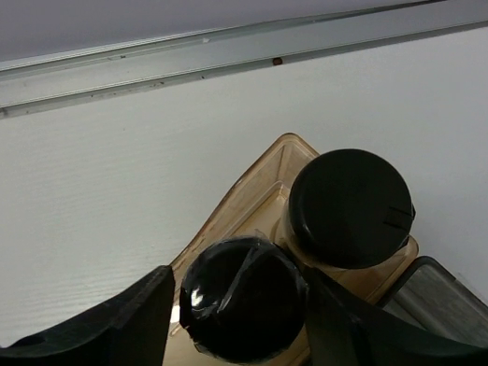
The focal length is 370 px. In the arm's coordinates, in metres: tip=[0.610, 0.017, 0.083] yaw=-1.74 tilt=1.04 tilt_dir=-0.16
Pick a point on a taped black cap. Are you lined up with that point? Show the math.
Taped black cap: at (241, 297)
Where the gripper would land if lowered vertically: (236, 274)
Error right in the picture ≈ 0.003 m
Error up in the picture ≈ -0.009 m
Picture right, in the arm's axes = (cos(yaw), sin(yaw)) = (cos(-1.74), sin(-1.74)) = (-0.168, -0.986)
Picture up, in the arm's axes = (-sin(yaw), cos(yaw)) = (0.986, -0.168)
Move = error right * picture right + error up * picture up = 0.003 * (-0.168, -0.986) + (-0.009) * (0.986, -0.168) = (-0.009, -0.001) m
Goal = tip + move = (0.610, 0.017) + (-0.009, -0.001) = (0.601, 0.016) m
Distance to move = sqrt((-0.009)^2 + (-0.001)^2) = 0.009 m
Lined up (within 0.02 m)? 0.009 < 0.02, so yes
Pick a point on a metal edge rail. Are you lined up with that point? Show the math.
Metal edge rail: at (175, 61)
Where the gripper would land if lowered vertically: (236, 274)
Error right in the picture ≈ -0.045 m
Error up in the picture ≈ 0.150 m
Picture right, in the arm's axes = (cos(yaw), sin(yaw)) = (cos(-1.74), sin(-1.74)) = (-0.168, -0.986)
Picture up, in the arm's axes = (-sin(yaw), cos(yaw)) = (0.986, -0.168)
Move = error right * picture right + error up * picture up = -0.045 * (-0.168, -0.986) + 0.150 * (0.986, -0.168) = (0.155, 0.019) m
Goal = tip + move = (0.610, 0.017) + (0.155, 0.019) = (0.765, 0.036) m
Distance to move = sqrt(0.155^2 + 0.019^2) = 0.156 m
Lined up (within 0.02 m)? 0.156 >= 0.02, so no
